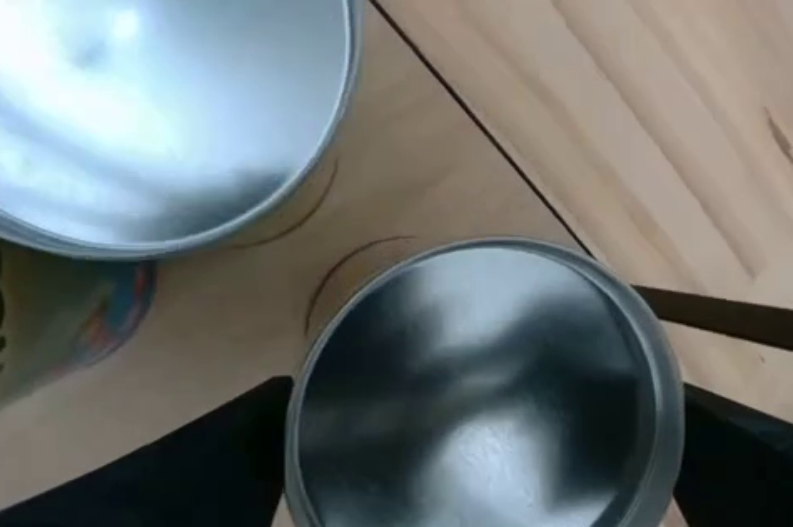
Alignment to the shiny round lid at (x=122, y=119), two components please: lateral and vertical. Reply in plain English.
About 5.3cm to the left and 5.4cm up.
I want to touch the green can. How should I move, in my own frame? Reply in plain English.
About 7.7cm to the left, 2.4cm up and 1.5cm back.
